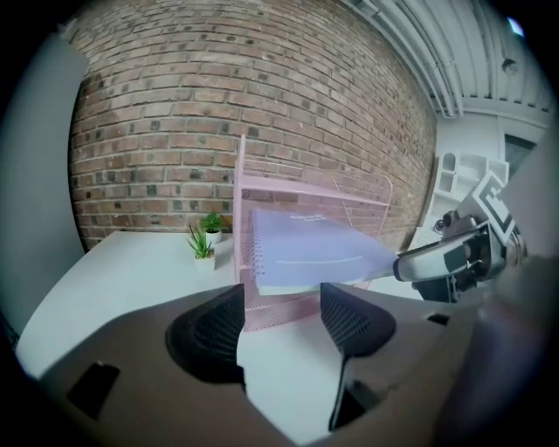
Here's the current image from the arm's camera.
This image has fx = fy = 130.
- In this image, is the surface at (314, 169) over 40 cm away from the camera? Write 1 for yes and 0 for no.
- 1
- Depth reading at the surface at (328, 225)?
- 19.9 cm
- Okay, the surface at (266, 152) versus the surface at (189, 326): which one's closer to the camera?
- The surface at (189, 326)
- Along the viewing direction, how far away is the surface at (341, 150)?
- 57.8 cm
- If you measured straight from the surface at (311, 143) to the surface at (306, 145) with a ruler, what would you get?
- 2.9 cm
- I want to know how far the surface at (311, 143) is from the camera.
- 51.7 cm
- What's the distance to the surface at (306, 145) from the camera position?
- 51.1 cm
